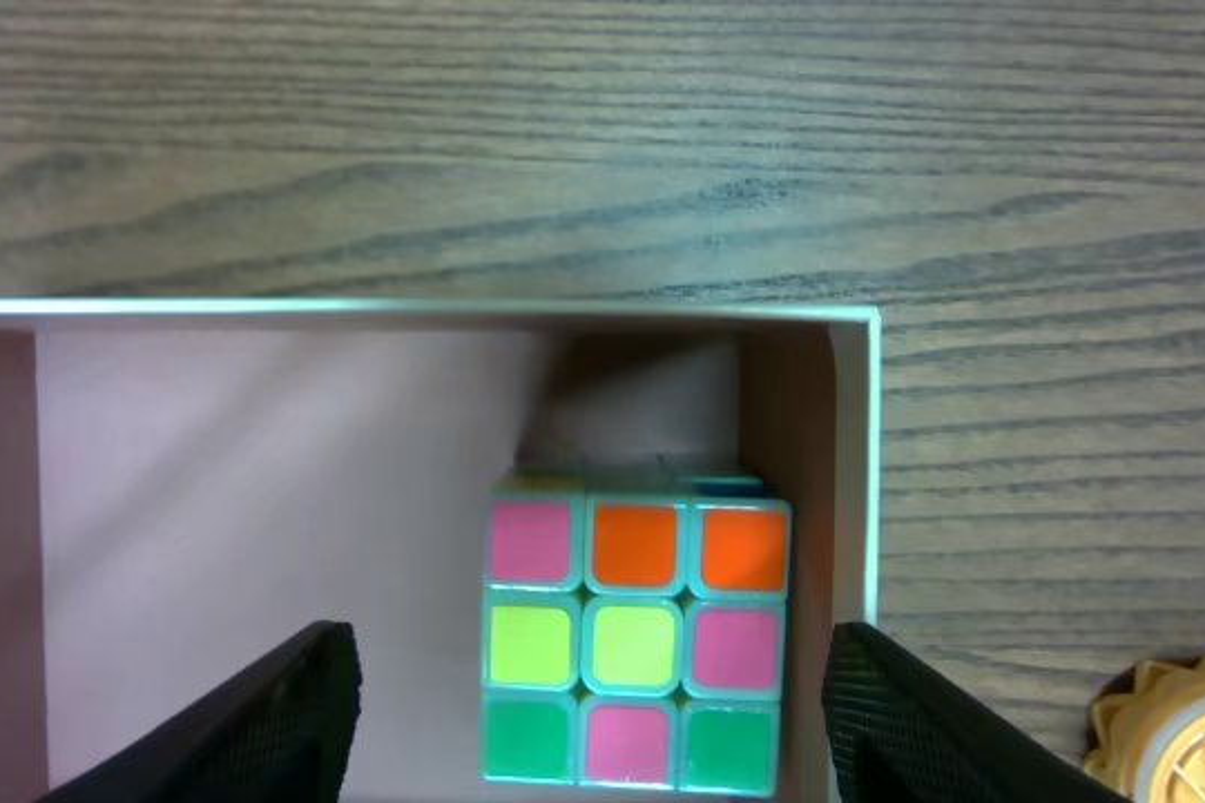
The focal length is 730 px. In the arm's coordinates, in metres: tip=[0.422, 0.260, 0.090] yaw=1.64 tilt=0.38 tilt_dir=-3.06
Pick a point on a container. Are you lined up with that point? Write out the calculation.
Container: pixel (215, 465)
Going straight down, the gripper lands at: (579, 577)
Error right in the image ≈ -0.098 m
Error up in the image ≈ 0.012 m
Image right, in the arm's axes = (cos(yaw), sin(yaw)) = (cos(1.64), sin(1.64)) = (-0.069, 0.998)
Image up, in the arm's axes = (-sin(yaw), cos(yaw)) = (-0.998, -0.069)
Move = error right · image right + error up · image up = -0.098 · (-0.069, 0.998) + 0.012 · (-0.998, -0.069) = (-0.005, -0.099) m
Target = tip + move = (0.422, 0.260) + (-0.005, -0.099) = (0.417, 0.161) m
Length of the move = √((-0.005)² + (-0.099)²) = 0.099 m
Lined up (within 0.02 m)? 0.099 ≥ 0.02, so no
